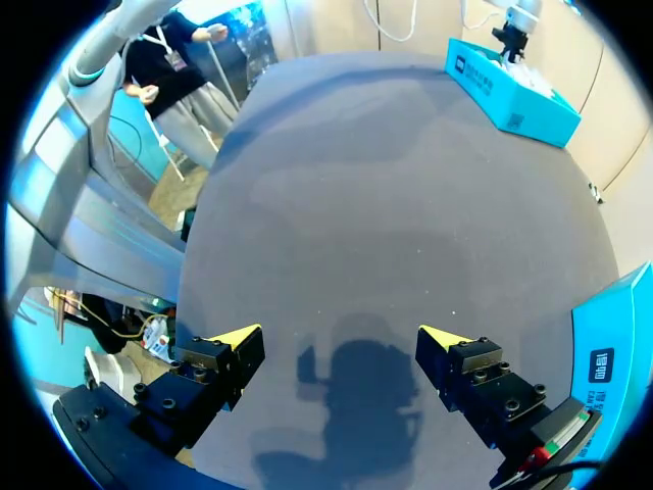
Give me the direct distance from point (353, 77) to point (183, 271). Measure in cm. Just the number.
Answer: 62.9
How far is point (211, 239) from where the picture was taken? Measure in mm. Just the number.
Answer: 301
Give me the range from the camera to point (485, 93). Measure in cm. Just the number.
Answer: 32.8
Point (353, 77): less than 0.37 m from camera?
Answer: nope
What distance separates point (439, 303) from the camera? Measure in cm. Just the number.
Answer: 23.0
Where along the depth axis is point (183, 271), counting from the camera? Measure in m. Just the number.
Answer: 0.287
